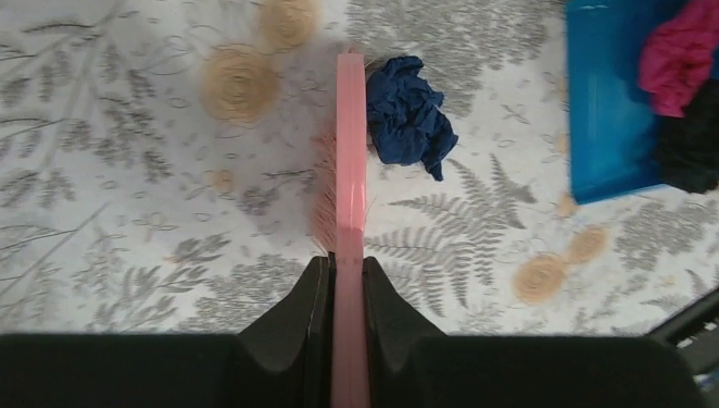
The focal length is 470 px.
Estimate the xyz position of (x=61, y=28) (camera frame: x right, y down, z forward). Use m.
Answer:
(-0.135, -0.079, 0.208)

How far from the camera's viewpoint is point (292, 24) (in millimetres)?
230

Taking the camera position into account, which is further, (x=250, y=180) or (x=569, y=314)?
(x=569, y=314)

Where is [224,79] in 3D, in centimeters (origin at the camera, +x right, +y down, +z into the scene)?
(-6.8, -6.2, 23.2)

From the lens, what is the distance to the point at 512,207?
0.989ft

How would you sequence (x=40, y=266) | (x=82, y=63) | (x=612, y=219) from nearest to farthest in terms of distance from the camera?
1. (x=82, y=63)
2. (x=40, y=266)
3. (x=612, y=219)

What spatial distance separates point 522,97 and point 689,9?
0.096 meters

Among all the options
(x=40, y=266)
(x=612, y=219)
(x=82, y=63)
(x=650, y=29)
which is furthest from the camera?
(x=612, y=219)

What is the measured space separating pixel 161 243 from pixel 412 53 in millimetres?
172

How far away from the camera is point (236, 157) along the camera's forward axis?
0.816 ft

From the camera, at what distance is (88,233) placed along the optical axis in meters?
0.246

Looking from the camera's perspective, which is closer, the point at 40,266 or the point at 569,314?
the point at 40,266

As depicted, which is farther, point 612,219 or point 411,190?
point 612,219

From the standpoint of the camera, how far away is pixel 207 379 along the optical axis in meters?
0.033

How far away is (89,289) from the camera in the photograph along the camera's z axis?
25.9cm

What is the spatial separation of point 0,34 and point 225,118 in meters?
0.102

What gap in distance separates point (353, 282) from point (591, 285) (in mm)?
289

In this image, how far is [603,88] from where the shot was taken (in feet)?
0.920

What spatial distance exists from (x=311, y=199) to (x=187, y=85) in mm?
89

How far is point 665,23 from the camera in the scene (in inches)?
10.34

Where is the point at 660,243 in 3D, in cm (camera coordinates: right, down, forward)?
(22.2, 2.9, 34.3)

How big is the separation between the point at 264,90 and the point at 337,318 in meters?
0.163

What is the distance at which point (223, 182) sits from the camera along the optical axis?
0.828 feet
